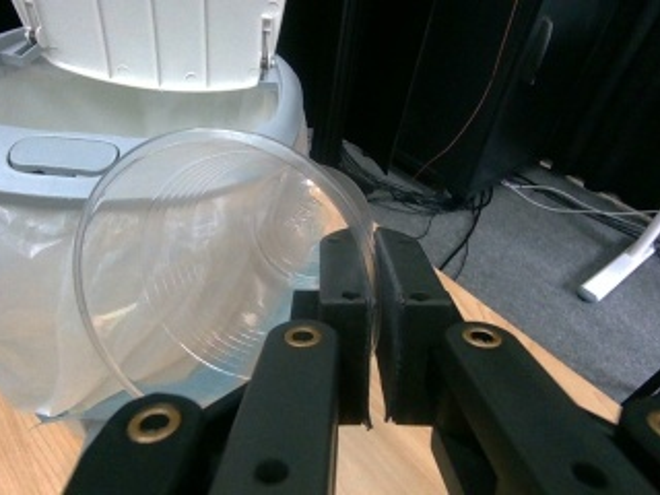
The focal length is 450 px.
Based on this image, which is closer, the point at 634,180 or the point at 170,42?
the point at 170,42

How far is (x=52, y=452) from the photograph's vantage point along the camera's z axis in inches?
12.72

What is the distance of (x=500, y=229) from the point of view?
66.20 inches

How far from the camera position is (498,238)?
1.64 m

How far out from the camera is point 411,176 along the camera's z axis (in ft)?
5.72

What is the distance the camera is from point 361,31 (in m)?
1.39

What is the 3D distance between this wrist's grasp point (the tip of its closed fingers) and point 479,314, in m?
0.42

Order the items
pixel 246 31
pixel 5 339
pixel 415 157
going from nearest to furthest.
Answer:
pixel 5 339
pixel 246 31
pixel 415 157

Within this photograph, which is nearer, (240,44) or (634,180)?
(240,44)

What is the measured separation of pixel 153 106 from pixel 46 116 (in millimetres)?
70

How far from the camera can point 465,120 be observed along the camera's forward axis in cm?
146.5

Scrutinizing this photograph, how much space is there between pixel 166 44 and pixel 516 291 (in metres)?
1.36

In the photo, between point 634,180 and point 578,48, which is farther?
point 634,180

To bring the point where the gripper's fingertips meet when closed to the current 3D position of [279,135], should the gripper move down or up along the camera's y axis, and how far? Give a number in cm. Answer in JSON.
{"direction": "up", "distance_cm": 6.0}

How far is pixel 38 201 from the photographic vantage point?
0.543 ft

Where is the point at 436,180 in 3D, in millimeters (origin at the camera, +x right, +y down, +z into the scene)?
(398, -252, 1691)

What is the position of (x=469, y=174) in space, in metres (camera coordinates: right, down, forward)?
(0.493, -0.260, 1.598)

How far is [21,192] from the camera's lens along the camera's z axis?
0.535ft

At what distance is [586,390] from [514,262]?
3.854 feet

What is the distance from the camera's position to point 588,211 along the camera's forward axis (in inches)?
72.39

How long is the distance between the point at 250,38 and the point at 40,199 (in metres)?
0.18

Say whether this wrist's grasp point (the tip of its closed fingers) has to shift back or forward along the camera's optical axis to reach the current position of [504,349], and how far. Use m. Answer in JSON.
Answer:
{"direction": "back", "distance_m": 0.044}

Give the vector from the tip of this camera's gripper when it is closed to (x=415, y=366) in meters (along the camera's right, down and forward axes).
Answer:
(0.009, 0.015, -0.032)

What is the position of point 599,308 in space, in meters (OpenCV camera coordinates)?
(0.848, 0.192, 1.422)

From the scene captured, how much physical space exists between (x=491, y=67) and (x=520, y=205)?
2.290ft

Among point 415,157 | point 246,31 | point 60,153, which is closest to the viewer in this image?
point 60,153

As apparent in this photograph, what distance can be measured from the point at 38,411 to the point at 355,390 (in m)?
0.27
